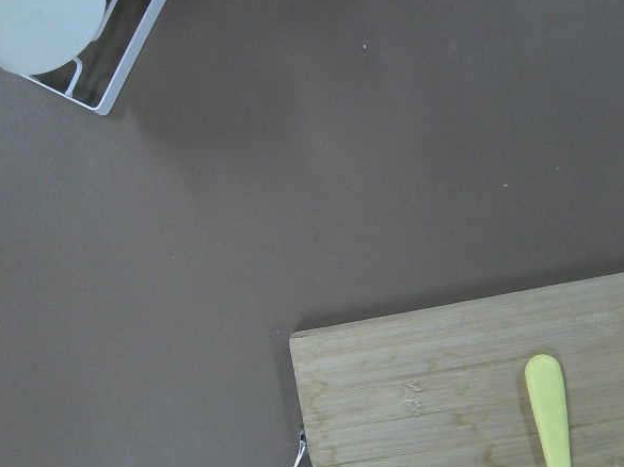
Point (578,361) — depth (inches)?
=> about 12.1 inches
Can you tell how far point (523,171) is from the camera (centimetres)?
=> about 33.3 centimetres
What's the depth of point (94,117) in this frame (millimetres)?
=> about 348 millimetres
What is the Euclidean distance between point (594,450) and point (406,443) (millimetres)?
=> about 114 millimetres
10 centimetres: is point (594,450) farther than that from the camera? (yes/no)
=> yes
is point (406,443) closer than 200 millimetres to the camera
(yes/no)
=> no
